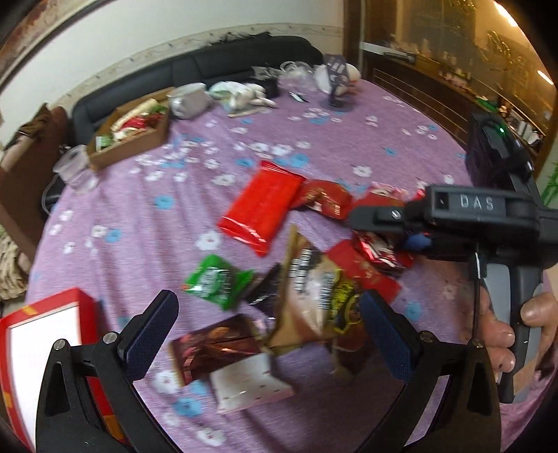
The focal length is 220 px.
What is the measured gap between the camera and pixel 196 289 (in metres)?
0.165

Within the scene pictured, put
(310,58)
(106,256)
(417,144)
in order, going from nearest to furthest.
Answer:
(106,256) → (417,144) → (310,58)

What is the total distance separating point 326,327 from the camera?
11.2cm

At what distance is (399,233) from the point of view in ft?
0.424

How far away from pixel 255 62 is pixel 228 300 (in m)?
1.442

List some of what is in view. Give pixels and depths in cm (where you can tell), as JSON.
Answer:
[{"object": "big tan bag", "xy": [310, 292], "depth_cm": 12.2}, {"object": "purple tabletop", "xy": [139, 216], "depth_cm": 23.4}, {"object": "red tray", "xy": [45, 306]}, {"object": "brown wrapper", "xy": [216, 345], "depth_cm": 13.1}, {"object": "pink-and-white packet", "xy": [247, 383], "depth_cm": 11.6}, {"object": "long red pack", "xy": [265, 205], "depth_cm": 21.7}]

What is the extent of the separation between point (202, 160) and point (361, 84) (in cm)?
56.1

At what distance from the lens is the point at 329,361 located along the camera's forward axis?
137mm

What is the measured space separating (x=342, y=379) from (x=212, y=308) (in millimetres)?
122

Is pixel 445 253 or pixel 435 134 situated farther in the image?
pixel 435 134

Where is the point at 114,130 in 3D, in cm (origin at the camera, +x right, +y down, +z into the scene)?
(-39.6, -25.1, 40.5)

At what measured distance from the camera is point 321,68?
0.389 metres

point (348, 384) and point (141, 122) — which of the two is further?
point (141, 122)

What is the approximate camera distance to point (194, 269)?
0.629 feet

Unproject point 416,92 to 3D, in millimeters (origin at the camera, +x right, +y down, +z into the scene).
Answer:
(751, -692, 728)

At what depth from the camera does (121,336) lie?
0.201ft

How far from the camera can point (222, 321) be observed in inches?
6.39

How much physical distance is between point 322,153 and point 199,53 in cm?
131.8
